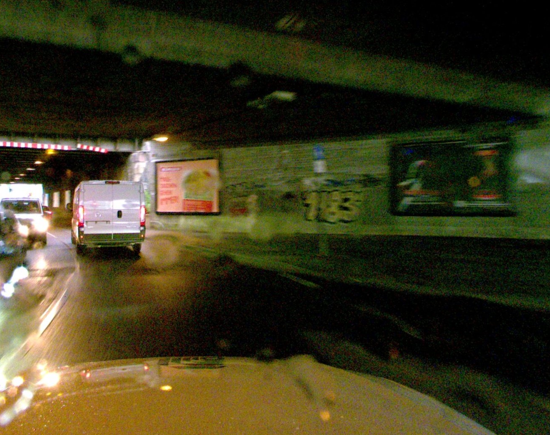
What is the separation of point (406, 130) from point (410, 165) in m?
1.34

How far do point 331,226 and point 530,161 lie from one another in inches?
274

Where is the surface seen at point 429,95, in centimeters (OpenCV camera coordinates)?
(412, -337, 1250)

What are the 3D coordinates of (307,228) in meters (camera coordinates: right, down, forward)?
(1.23, 0.45, 18.55)

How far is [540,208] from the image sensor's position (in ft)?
53.0

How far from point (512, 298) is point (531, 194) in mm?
10378

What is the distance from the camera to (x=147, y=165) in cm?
2358

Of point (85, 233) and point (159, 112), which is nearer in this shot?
point (85, 233)

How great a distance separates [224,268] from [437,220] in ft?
33.7

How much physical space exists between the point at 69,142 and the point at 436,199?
60.4 ft

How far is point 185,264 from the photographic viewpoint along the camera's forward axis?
10125 millimetres

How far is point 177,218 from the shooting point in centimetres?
2055

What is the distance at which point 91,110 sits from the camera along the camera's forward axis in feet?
38.4

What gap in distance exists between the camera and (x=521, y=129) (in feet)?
53.1

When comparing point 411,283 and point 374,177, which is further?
point 374,177

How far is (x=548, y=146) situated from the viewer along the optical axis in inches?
631

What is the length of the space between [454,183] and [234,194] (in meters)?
8.80

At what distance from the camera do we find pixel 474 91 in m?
13.7

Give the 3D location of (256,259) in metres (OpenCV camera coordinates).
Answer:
(-0.57, 1.07, 10.76)

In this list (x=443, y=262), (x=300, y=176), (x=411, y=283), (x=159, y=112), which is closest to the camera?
(x=411, y=283)

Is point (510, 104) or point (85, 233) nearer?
point (85, 233)

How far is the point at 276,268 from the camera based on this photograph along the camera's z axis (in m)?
9.93

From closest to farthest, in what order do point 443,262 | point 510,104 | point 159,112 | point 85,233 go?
point 443,262
point 85,233
point 159,112
point 510,104
